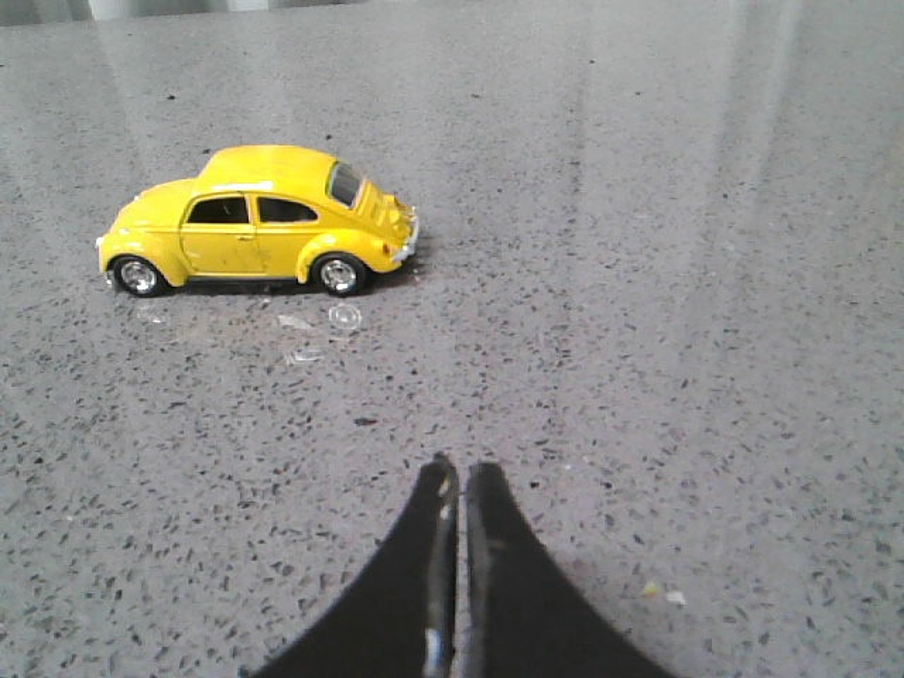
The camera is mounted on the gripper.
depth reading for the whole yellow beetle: 23cm
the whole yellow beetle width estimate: 5cm
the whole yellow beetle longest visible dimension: 11cm
